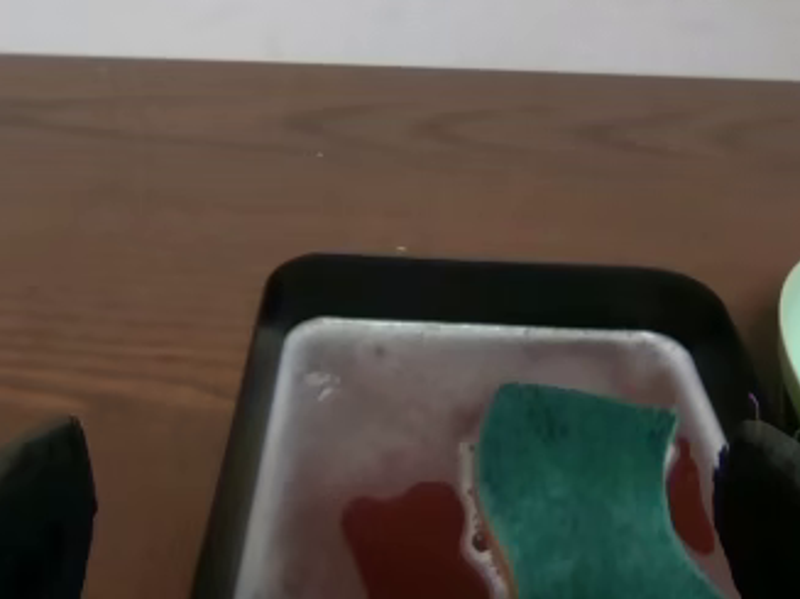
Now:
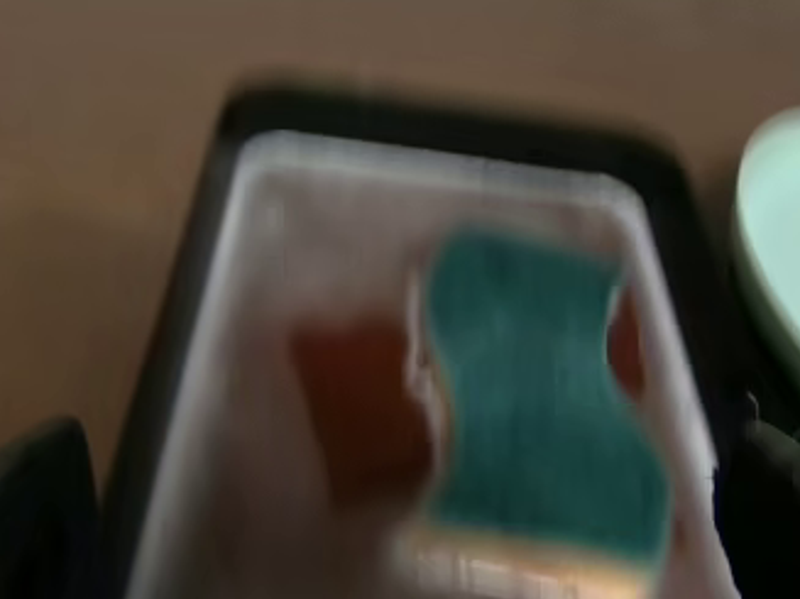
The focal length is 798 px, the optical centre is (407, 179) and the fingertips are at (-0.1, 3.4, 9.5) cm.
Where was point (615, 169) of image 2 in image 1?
[656, 318]
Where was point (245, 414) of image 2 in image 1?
out of view
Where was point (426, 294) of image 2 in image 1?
[478, 461]
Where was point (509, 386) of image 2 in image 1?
[569, 550]
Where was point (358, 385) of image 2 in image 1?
[416, 563]
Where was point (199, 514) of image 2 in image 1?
out of view
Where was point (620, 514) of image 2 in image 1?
out of view
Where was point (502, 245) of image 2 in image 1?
[550, 401]
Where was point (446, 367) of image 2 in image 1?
[504, 537]
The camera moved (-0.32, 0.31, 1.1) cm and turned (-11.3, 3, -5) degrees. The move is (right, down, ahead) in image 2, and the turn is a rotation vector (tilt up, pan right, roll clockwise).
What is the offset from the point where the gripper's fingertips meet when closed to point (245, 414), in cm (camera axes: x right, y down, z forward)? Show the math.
Match in image 1: out of view, so can't triangulate
Depth ≈ 24.5 cm
Right of the camera = (x - centre x) * depth / focal length = (245 - 407) * 24.5 / 798 = -5.0 cm
Down from the camera = (y - centre y) * depth / focal length = (414 - 179) * 24.5 / 798 = 7.2 cm
Offset = (right, down, depth) - fingertips = (-5.0, 7.2, 24.5) - (-0.1, 3.4, 9.5) = (-4.9, 3.8, 15.0) cm
Is that point where the fingertips would close? no
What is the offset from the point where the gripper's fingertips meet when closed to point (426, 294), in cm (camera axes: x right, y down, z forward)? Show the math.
Match in image 1: (478, 461)
Lens distortion: small
With the camera's turn undone = (478, 461) rotated by (11.3, -3, 5) degrees = (417, 296)
Parallax in x = 417 - 426 = -9 px, too small to triangulate
Depth ≈ 29.1 cm
Right of the camera = (x - centre x) * depth / focal length = (426 - 407) * 29.1 / 798 = 0.7 cm
Down from the camera = (y - centre y) * depth / focal length = (294 - 179) * 29.1 / 798 = 4.2 cm
Offset = (right, down, depth) - fingertips = (0.7, 4.2, 29.1) - (-0.1, 3.4, 9.5) = (0.8, 0.8, 19.6) cm
Is that point where the fingertips would close? no
